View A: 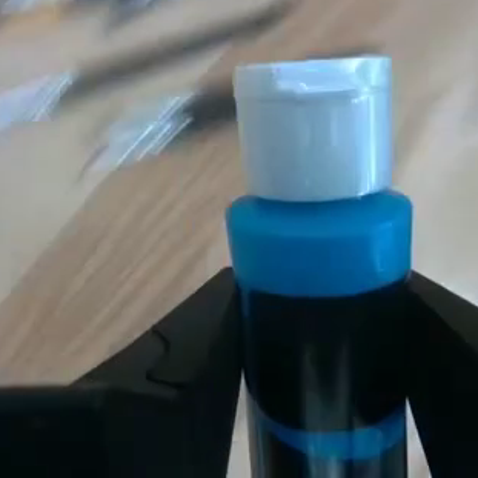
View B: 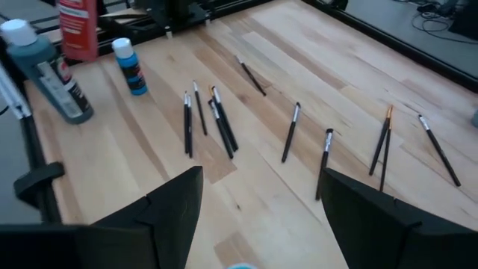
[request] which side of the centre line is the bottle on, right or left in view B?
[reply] left
